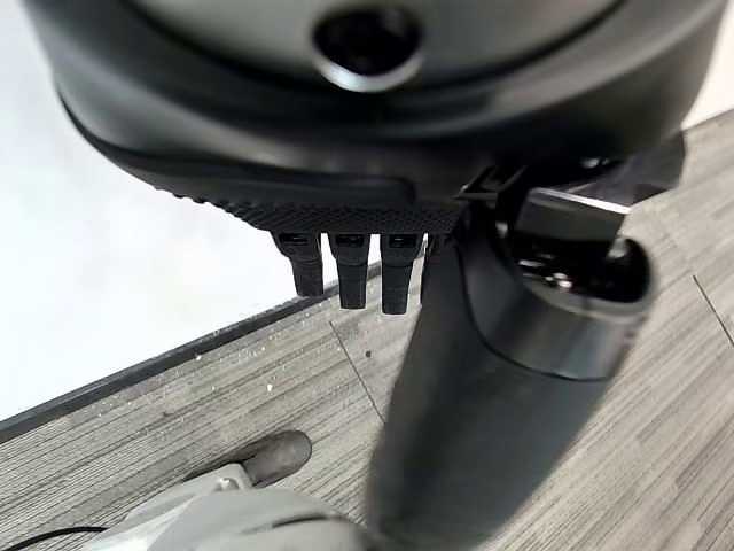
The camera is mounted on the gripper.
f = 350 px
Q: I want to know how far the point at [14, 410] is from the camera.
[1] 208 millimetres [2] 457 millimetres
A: [2] 457 millimetres
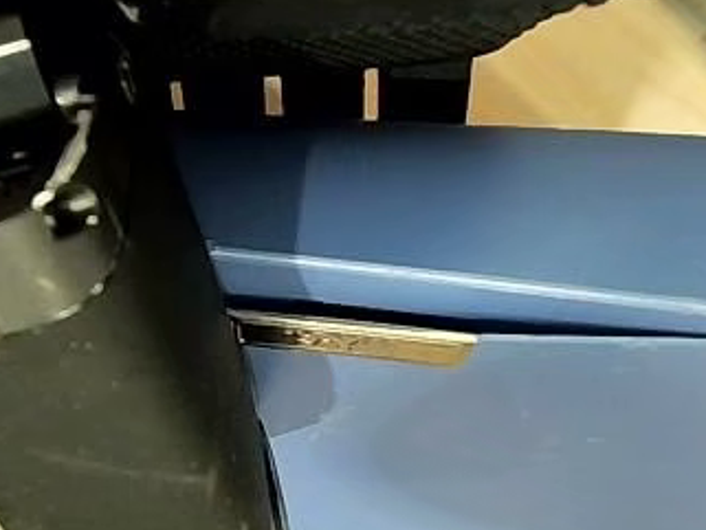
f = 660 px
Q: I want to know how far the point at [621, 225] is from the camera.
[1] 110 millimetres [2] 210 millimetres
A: [1] 110 millimetres
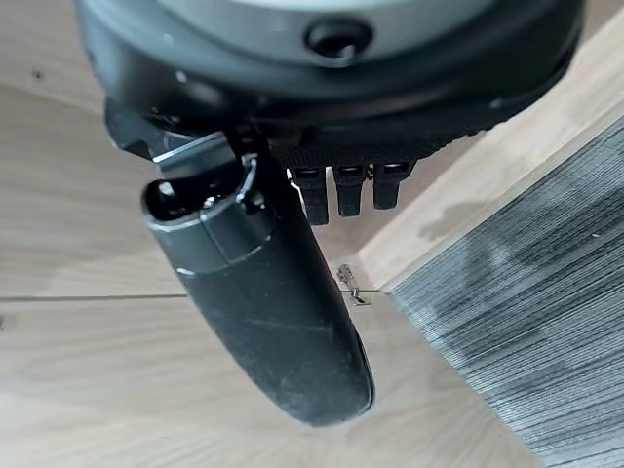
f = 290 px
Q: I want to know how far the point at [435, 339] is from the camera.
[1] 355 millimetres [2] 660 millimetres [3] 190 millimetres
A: [2] 660 millimetres
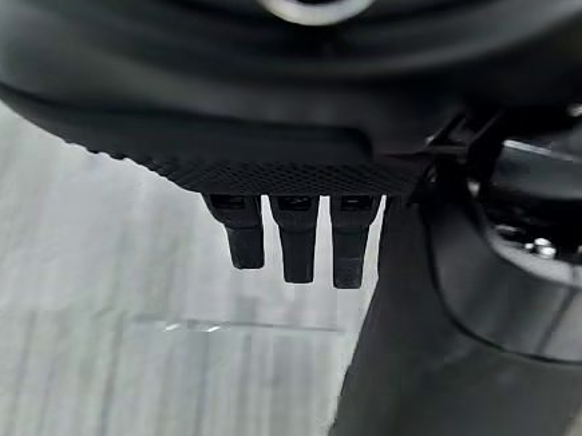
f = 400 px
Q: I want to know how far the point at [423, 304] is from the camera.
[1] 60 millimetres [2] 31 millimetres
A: [1] 60 millimetres
